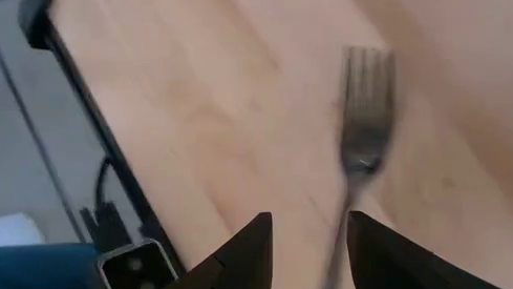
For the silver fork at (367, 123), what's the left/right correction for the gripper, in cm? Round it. 3 cm to the right.
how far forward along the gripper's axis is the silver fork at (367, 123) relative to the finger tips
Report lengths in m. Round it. 0.06 m.
